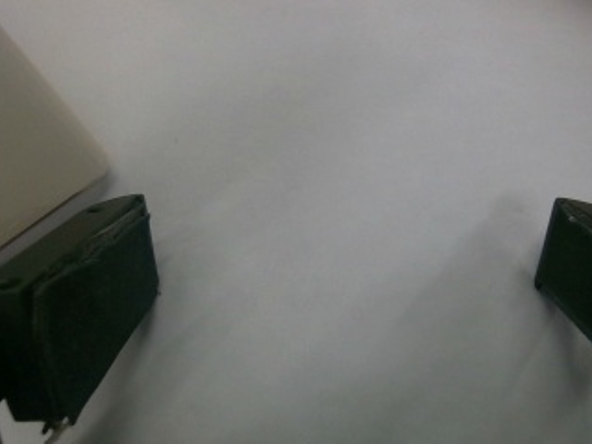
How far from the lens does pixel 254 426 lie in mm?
86

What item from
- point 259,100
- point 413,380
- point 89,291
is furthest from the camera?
point 259,100

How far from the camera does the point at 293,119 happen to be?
0.118m

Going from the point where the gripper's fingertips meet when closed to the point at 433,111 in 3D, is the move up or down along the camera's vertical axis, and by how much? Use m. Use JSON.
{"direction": "up", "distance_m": 0.029}

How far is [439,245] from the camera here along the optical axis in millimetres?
102

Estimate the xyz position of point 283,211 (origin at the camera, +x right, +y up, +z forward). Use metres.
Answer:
(-0.003, 0.003, 0.106)

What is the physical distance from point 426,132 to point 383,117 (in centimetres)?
1.3

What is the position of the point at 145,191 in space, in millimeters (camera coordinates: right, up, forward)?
(-40, 8, 108)

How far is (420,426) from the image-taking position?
0.085m

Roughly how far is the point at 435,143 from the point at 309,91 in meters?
0.041

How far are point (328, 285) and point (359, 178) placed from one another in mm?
32

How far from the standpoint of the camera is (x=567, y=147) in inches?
4.48

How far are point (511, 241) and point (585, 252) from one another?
31 millimetres

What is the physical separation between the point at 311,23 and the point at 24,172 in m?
0.095

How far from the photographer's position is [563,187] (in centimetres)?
10.8

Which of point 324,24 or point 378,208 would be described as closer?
point 378,208

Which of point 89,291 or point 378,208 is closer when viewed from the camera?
point 89,291

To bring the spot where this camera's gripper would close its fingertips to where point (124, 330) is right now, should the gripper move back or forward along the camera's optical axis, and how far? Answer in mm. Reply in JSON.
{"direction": "back", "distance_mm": 30}

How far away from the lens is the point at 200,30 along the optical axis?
5.21 inches

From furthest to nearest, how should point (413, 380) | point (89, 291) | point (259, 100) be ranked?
point (259, 100)
point (413, 380)
point (89, 291)

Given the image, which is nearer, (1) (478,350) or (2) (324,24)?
(1) (478,350)

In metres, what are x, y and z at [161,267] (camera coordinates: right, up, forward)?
(-0.032, -0.011, 0.100)

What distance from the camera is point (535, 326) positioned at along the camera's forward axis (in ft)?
0.305

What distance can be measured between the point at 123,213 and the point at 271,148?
4.7cm

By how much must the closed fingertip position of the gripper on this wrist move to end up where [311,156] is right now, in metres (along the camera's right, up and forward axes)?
(-0.007, 0.014, 0.005)

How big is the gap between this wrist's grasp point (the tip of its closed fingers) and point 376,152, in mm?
20

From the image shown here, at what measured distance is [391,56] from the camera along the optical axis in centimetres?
12.8
